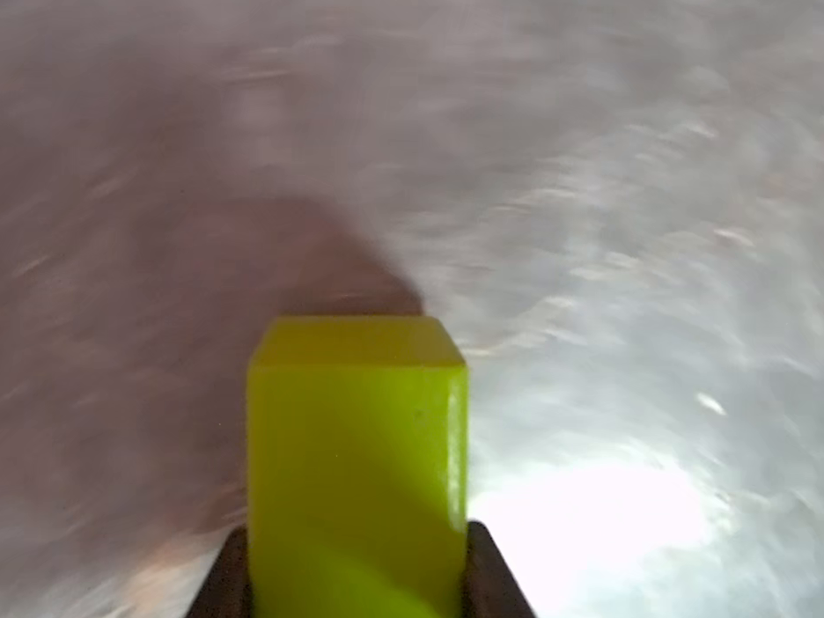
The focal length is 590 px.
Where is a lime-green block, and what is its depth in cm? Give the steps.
Pixel: (358, 384)
Edges: (248, 534), (465, 534)
Size in pixels = 465 - 248 = 217 px
Actual size ≈ 2.8 cm
Distance from the camera = focal length × actual size / size in pixels = 590 × 2.8 / 217 = 7.6 cm
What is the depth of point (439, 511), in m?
0.08
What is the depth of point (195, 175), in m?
0.10
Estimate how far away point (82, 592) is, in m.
0.11
